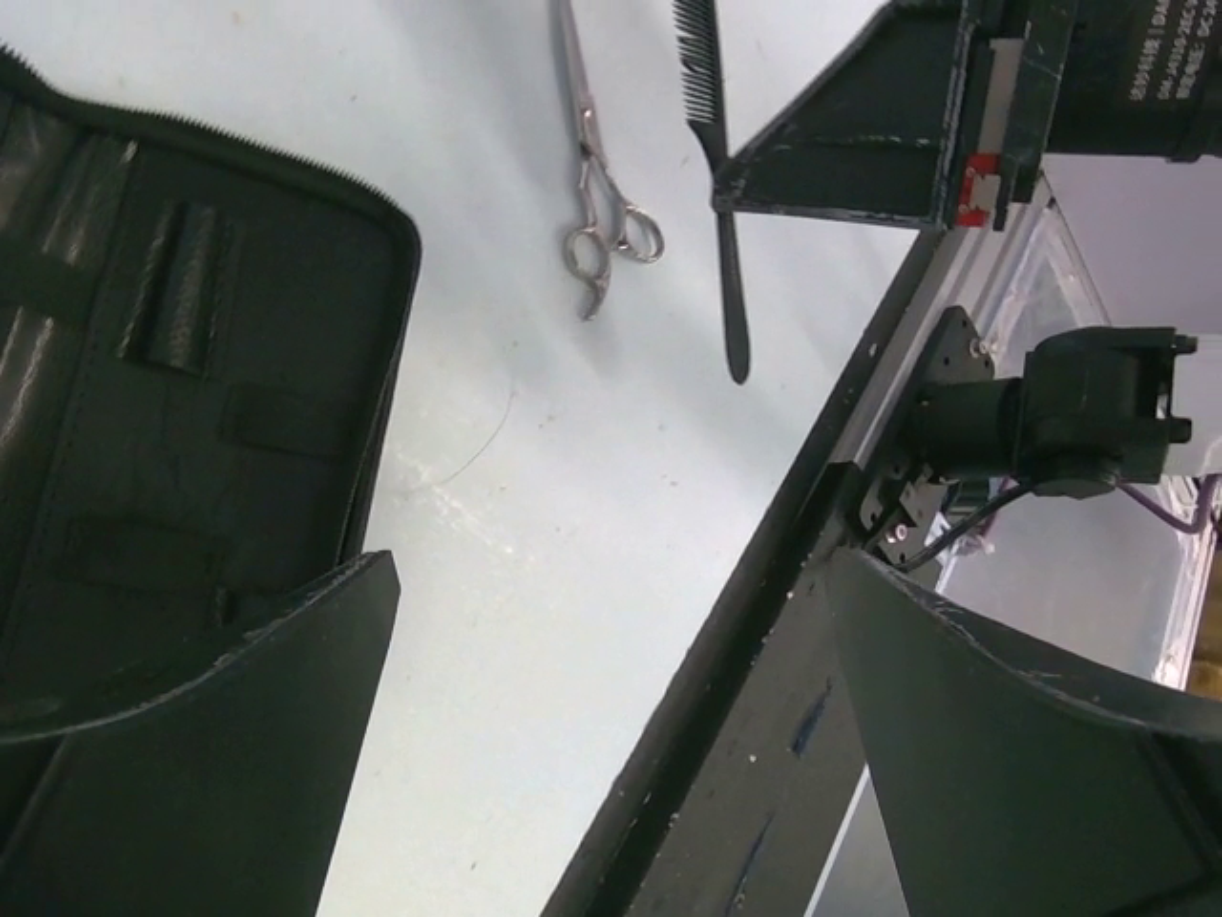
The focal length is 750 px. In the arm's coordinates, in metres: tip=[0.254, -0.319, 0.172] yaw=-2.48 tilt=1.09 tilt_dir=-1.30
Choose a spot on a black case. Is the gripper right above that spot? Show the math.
Black case: pixel (205, 287)
Where the gripper would land: (358, 542)
Error right in the image ≈ -0.057 m
Error up in the image ≈ 0.083 m
Image right, in the arm's axes = (cos(yaw), sin(yaw)) = (cos(-2.48), sin(-2.48)) = (-0.789, -0.614)
Image up, in the arm's axes = (-sin(yaw), cos(yaw)) = (0.614, -0.789)
Move = error right × image right + error up × image up = -0.057 × (-0.789, -0.614) + 0.083 × (0.614, -0.789) = (0.096, -0.030) m
Goal = tip + move = (0.254, -0.319) + (0.096, -0.030) = (0.350, -0.349) m
Length of the move = √(0.096² + (-0.030)²) = 0.101 m
Lined up (within 0.02 m)? 0.101 ≥ 0.02, so no
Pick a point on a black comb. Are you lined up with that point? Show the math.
Black comb: pixel (701, 56)
Where the gripper would land: (358, 542)
Error right in the image ≈ 0.074 m
Error up in the image ≈ 0.162 m
Image right, in the arm's axes = (cos(yaw), sin(yaw)) = (cos(-2.48), sin(-2.48)) = (-0.789, -0.614)
Image up, in the arm's axes = (-sin(yaw), cos(yaw)) = (0.614, -0.789)
Move = error right × image right + error up × image up = 0.074 × (-0.789, -0.614) + 0.162 × (0.614, -0.789) = (0.041, -0.173) m
Goal = tip + move = (0.254, -0.319) + (0.041, -0.173) = (0.295, -0.492) m
Length of the move = √(0.041² + (-0.173)²) = 0.178 m
Lined up (within 0.02 m)? 0.178 ≥ 0.02, so no
